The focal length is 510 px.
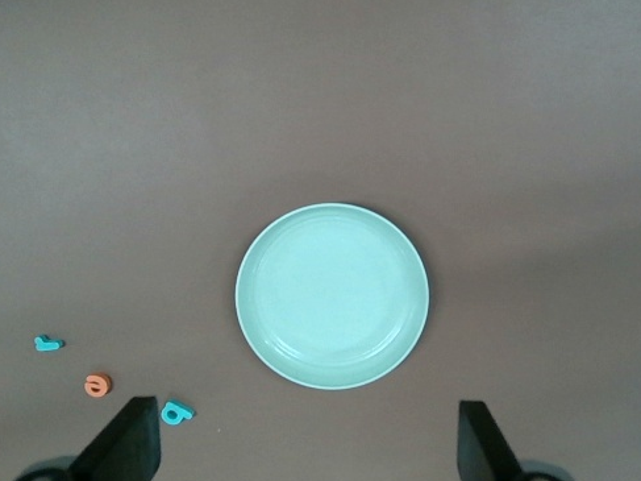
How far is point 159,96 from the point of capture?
1.693 ft

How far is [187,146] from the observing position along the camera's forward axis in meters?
0.53

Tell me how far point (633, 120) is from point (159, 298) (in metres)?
0.53

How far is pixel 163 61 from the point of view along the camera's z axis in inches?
20.02

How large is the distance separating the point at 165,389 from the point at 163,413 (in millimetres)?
26

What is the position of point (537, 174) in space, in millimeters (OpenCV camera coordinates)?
(224, -68, 511)

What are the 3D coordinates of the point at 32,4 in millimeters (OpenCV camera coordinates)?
(-283, -232, 505)

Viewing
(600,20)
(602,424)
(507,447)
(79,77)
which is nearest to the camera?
(507,447)

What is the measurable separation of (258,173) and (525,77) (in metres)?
0.29

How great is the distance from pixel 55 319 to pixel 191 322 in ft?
0.49

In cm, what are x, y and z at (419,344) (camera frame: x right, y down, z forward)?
(10.8, 11.3, 55.4)

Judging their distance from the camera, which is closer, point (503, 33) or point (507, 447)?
point (507, 447)

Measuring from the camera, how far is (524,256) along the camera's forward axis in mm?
528

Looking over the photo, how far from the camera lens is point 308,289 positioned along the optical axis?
0.55 metres

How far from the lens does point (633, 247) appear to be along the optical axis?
52.0 centimetres

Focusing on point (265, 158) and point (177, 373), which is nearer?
point (265, 158)

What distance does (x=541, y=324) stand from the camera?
0.54 meters

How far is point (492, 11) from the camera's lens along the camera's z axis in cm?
48.2

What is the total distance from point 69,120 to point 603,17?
544 millimetres

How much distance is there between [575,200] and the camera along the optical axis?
1.686 ft

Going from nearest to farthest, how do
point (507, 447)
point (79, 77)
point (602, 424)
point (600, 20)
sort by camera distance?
point (507, 447)
point (600, 20)
point (79, 77)
point (602, 424)

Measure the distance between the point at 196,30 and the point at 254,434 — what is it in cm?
43.7
